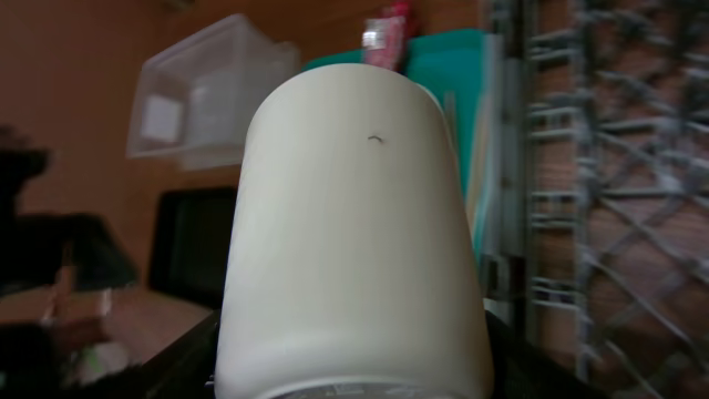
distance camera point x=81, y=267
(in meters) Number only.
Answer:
0.290
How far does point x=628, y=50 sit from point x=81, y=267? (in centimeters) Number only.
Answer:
47.2
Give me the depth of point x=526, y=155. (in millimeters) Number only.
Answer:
293
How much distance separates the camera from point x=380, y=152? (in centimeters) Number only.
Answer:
8.6
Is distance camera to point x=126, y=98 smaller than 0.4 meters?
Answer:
no
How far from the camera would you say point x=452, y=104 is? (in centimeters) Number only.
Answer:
37.8
